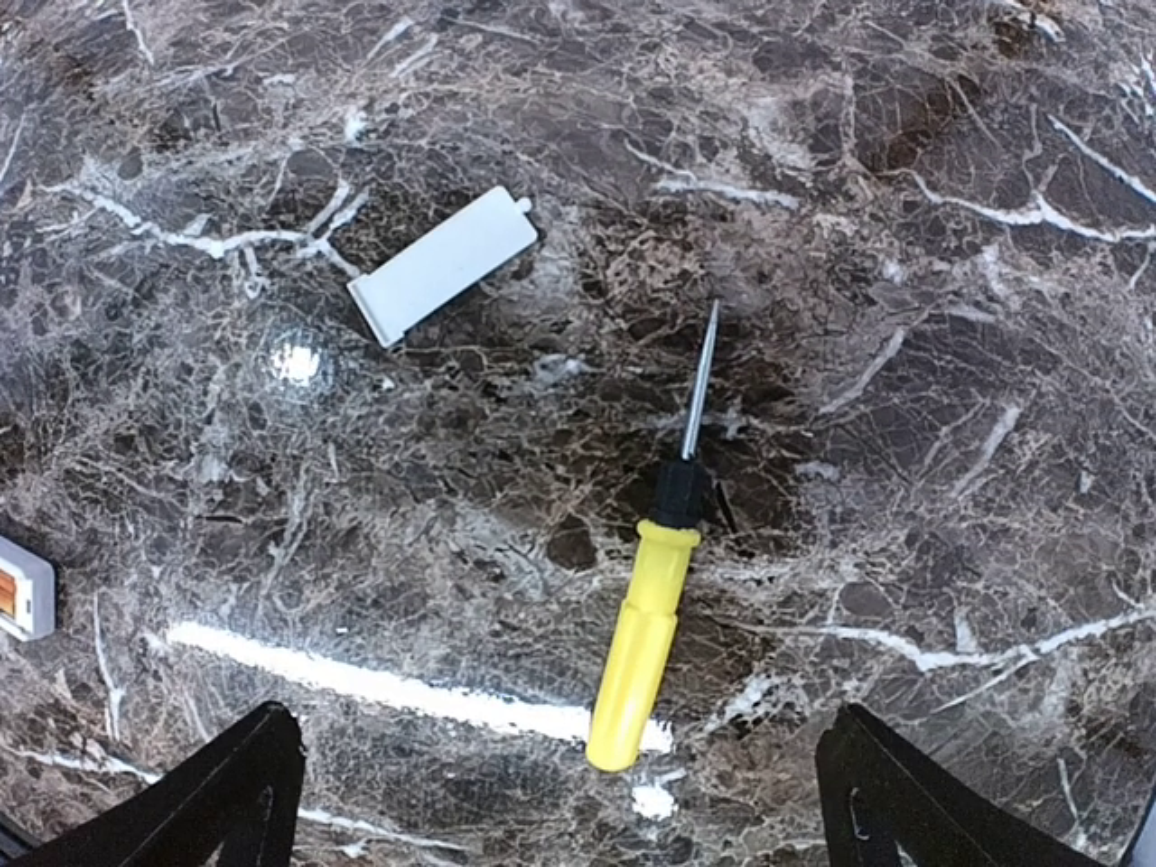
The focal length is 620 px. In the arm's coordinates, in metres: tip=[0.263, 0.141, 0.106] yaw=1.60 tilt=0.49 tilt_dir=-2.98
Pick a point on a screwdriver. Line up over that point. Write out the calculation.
Screwdriver: at (643, 633)
Spot straight below the gripper: (586, 611)
Gap right in the image ≈ 0.017 m
Gap up in the image ≈ -0.002 m
Image right, in the arm's axes = (cos(yaw), sin(yaw)) = (cos(1.60), sin(1.60)) = (-0.029, 1.000)
Image up, in the arm's axes = (-sin(yaw), cos(yaw)) = (-1.000, -0.029)
Move = gap right · image right + gap up · image up = 0.017 · (-0.029, 1.000) + (-0.002) · (-1.000, -0.029) = (0.002, 0.017) m
Goal = tip + move = (0.263, 0.141) + (0.002, 0.017) = (0.265, 0.158) m
Length of the move = √(0.002² + 0.017²) = 0.017 m
Already lined up (within 0.02 m)? 0.017 < 0.02, so yes
